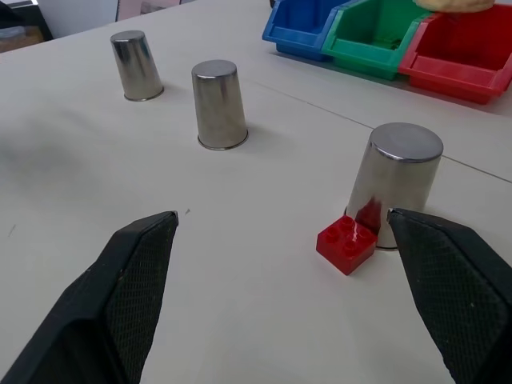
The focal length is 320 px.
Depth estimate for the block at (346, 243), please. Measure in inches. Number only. 8.3
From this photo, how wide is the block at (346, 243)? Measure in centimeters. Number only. 3.4
